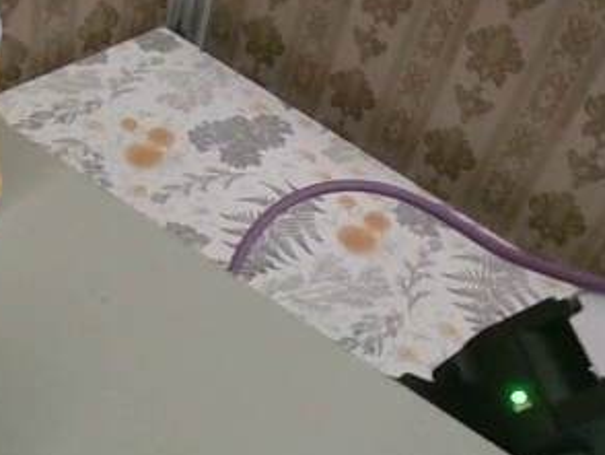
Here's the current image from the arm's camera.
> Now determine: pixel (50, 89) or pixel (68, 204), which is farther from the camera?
pixel (50, 89)
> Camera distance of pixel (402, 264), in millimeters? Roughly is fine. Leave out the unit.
818
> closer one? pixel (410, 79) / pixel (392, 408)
pixel (392, 408)
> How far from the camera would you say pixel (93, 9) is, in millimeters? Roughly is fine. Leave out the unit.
930
